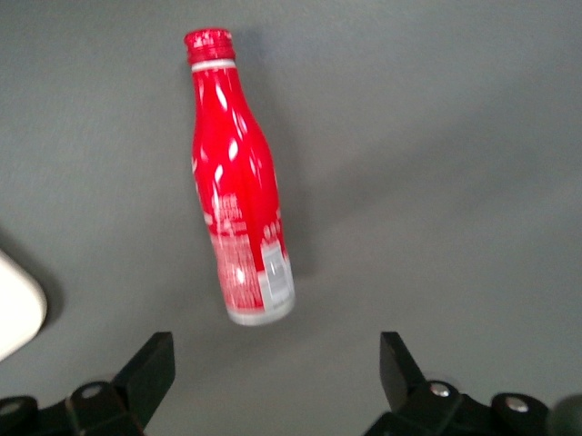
Prompt: What's the distance to the tray seen at (x=13, y=308) from the camera position?
Response: 9.7 inches

Prompt: I'd like the distance from the camera to the bottle seen at (x=235, y=219).
Response: 8.2 inches

Prompt: The spot at pixel (x=304, y=292) and the spot at pixel (x=160, y=72): which of them is farther from the lens?
Response: The spot at pixel (x=304, y=292)

Prompt: which one is more distant the spot at pixel (x=164, y=64) or the spot at pixel (x=330, y=316)
Response: The spot at pixel (x=330, y=316)

Prompt: Roughly how far is the tray seen at (x=13, y=308) from the bottle seen at (x=235, y=219) in the actual scene?
Response: 7.1 inches

Prompt: Estimate depth: the spot at pixel (x=216, y=242).
Response: 8.7 inches

